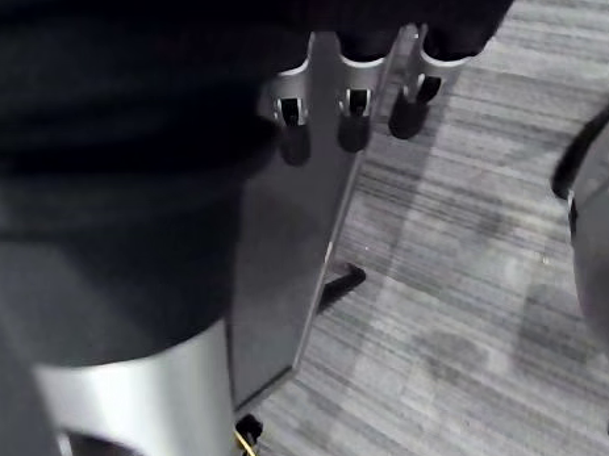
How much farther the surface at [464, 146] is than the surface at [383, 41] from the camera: 20 inches.
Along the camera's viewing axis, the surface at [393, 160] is 27 inches out.
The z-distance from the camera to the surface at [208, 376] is 3 inches.
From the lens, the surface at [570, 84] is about 21 inches away.
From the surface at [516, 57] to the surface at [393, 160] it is 9 inches.
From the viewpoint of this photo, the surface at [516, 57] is 22 inches away.
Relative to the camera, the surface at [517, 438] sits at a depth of 24 inches.
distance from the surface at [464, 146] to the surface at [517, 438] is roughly 18 inches
